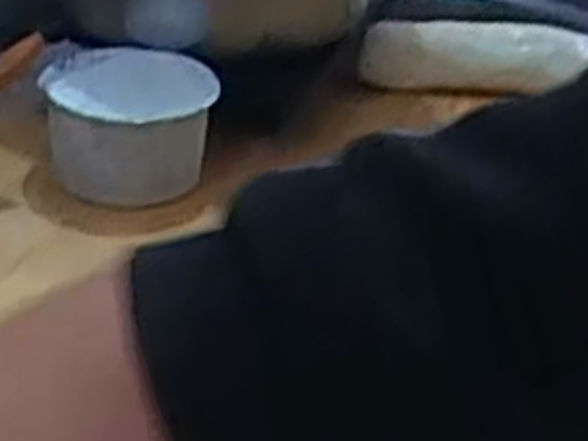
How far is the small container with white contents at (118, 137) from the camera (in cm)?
94.3
